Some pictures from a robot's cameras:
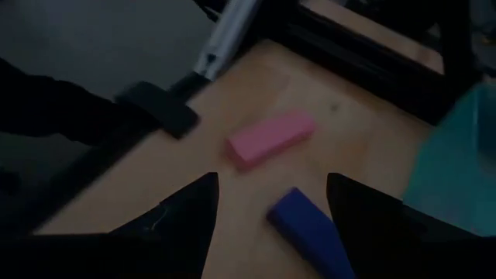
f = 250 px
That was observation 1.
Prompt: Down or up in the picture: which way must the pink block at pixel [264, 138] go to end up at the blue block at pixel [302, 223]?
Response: down

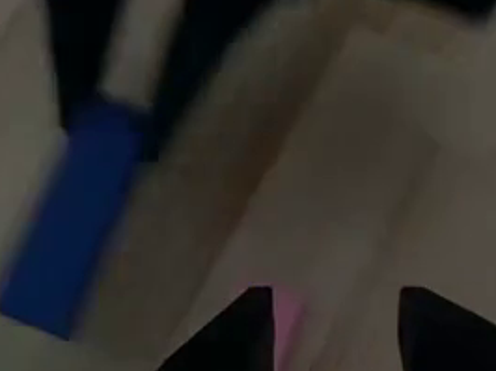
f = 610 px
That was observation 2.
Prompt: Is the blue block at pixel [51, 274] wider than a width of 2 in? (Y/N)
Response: N

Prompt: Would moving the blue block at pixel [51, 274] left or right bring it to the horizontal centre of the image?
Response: right

